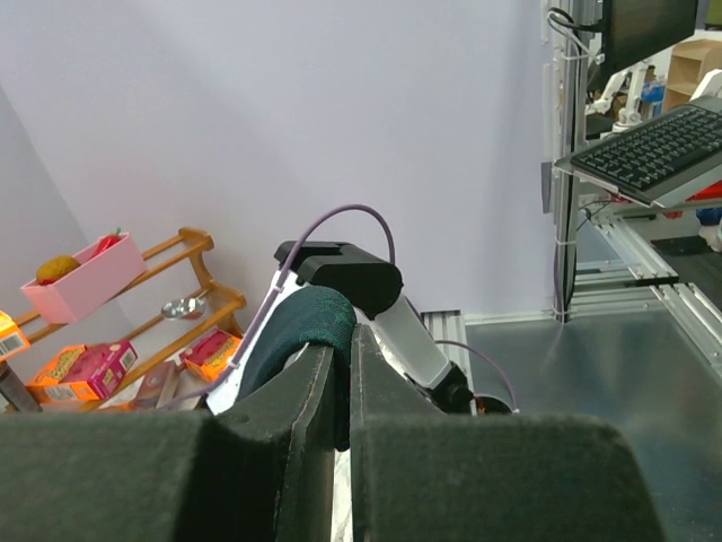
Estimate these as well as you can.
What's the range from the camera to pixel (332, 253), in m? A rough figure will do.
0.52 meters.
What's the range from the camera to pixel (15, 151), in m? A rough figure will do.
0.86 meters.
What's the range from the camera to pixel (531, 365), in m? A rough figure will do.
0.85 meters.
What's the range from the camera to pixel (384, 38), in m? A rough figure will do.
0.77 meters.
